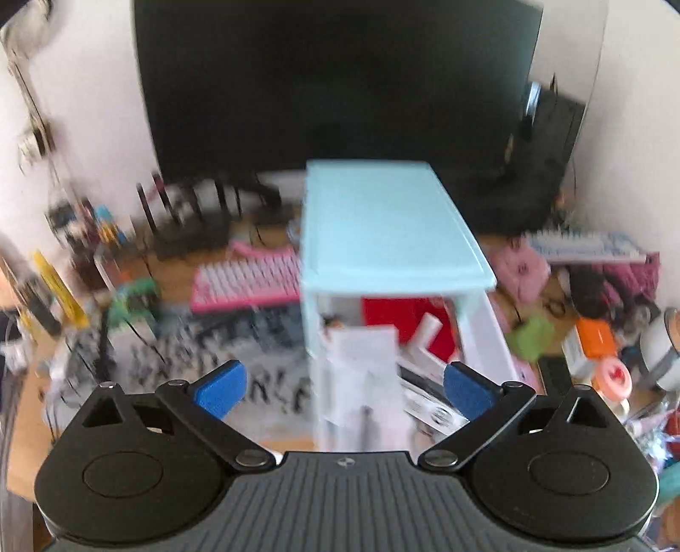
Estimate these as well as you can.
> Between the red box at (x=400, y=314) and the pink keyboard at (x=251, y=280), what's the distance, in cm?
37.0 cm
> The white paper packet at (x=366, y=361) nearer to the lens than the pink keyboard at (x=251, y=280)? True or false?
True
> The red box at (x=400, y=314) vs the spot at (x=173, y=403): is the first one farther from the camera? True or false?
True
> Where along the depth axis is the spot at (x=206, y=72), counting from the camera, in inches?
12.2 in
